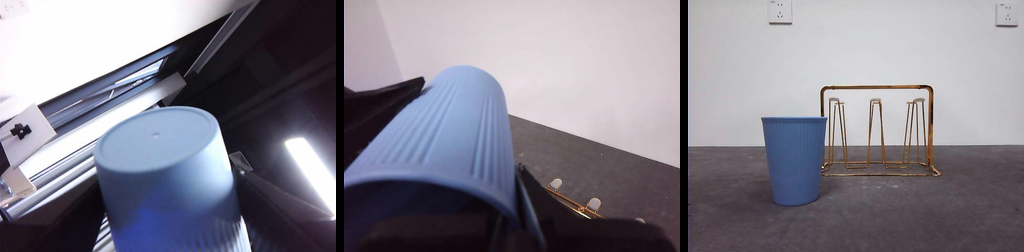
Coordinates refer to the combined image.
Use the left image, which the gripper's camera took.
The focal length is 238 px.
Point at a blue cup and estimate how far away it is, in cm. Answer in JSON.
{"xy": [162, 173], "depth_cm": 8.6}
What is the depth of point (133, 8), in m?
1.161
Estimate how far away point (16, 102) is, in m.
1.195
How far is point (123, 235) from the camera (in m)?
0.097
